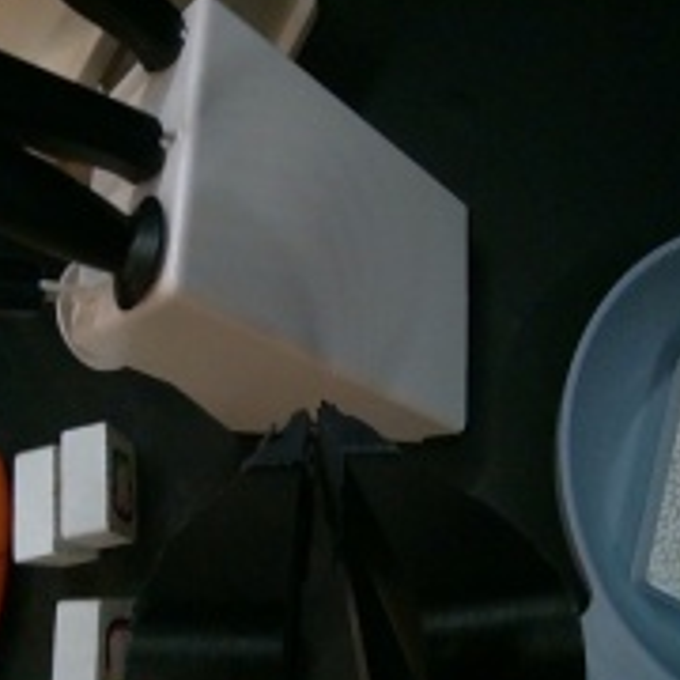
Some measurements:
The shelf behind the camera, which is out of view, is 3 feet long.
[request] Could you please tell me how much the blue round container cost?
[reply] I'm sorry, but I can't tell its price from the photo.
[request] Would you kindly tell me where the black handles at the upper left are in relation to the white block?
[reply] The black handles are in the white block.
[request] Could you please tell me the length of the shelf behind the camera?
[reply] The shelf behind the camera is 3 feet long.
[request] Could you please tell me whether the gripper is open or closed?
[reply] The gripper appears to be closed, as its fingertips are together.
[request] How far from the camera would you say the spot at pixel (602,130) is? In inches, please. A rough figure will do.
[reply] 12 inches.
